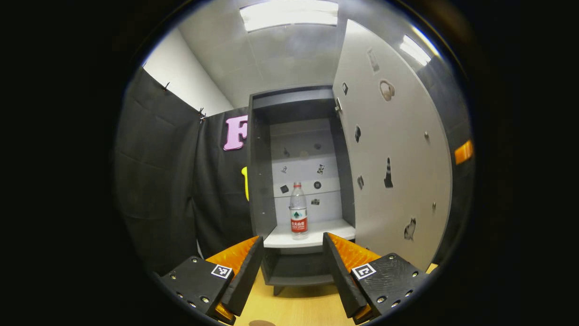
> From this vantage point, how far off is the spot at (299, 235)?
46.8 cm
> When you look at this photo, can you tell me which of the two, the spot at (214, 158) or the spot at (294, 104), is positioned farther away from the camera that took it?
The spot at (214, 158)
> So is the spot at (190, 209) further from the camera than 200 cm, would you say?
No
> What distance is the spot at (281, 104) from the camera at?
55.8 cm
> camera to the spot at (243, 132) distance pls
108.8 cm
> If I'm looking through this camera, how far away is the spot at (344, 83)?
40.1 cm
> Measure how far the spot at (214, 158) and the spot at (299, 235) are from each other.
91.2 cm
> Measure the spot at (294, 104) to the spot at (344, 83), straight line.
23.9 cm
